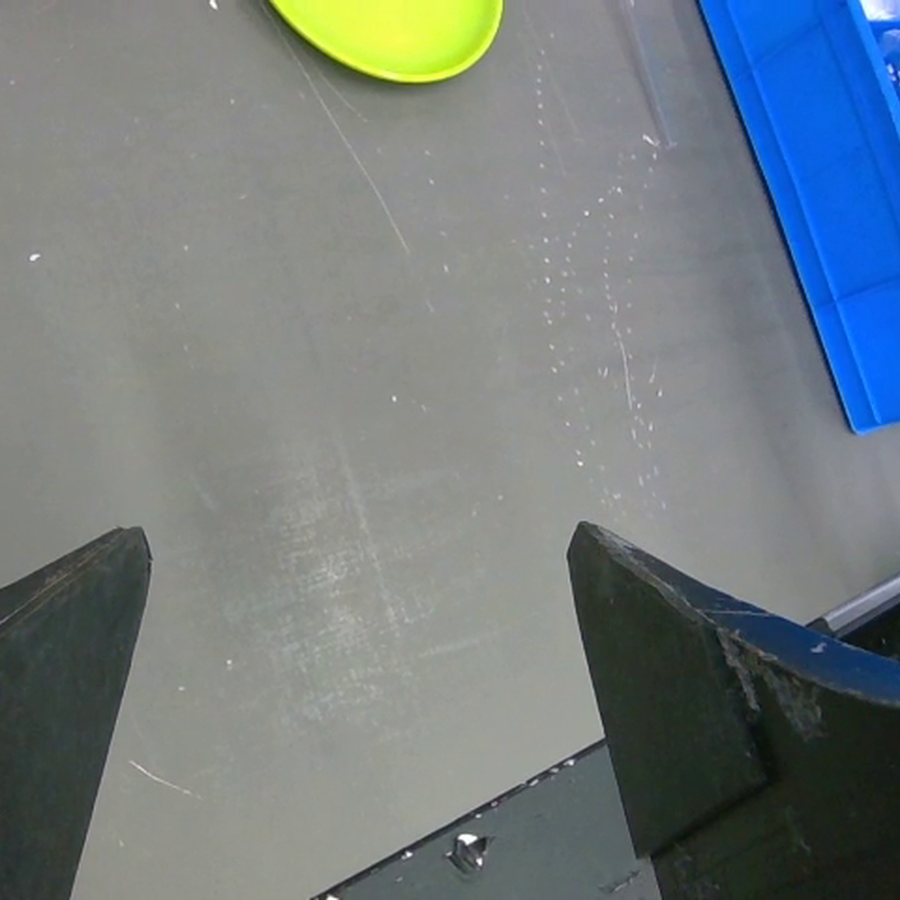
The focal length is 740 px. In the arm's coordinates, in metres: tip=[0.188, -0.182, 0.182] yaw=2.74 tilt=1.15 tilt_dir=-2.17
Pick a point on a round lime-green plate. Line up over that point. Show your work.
Round lime-green plate: pixel (389, 38)
Where the gripper would land: (195, 587)
Offset right in the picture ≈ 0.082 m
Offset up in the picture ≈ 0.283 m
Picture right, in the arm's axes = (cos(yaw), sin(yaw)) = (cos(2.74), sin(2.74)) = (-0.920, 0.391)
Picture up, in the arm's axes = (-sin(yaw), cos(yaw)) = (-0.391, -0.920)
Move = offset right × picture right + offset up × picture up = 0.082 × (-0.920, 0.391) + 0.283 × (-0.391, -0.920) = (-0.186, -0.228) m
Goal = tip + move = (0.188, -0.182) + (-0.186, -0.228) = (0.002, -0.410) m
Length of the move = √((-0.186)² + (-0.228)²) = 0.294 m
Lined up before moving (within 0.02 m)? 0.294 ≥ 0.02, so no
